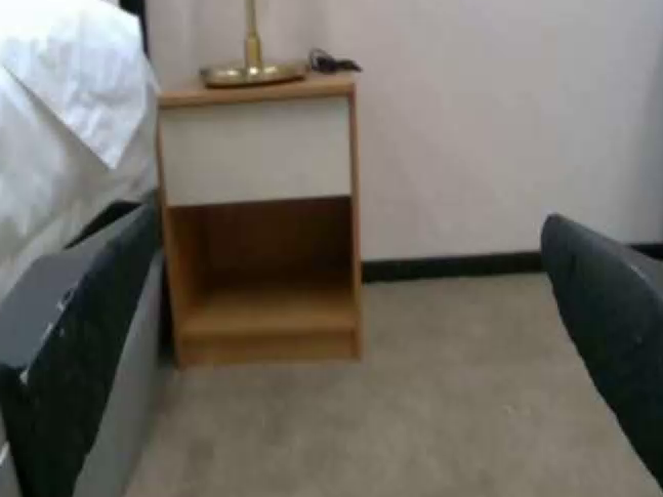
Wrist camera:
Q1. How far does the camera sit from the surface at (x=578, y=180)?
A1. approx. 52 inches

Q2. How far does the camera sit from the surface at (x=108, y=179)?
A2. approx. 28 inches

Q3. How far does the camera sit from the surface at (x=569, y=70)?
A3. approx. 49 inches

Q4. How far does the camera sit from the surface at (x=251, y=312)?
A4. approx. 44 inches

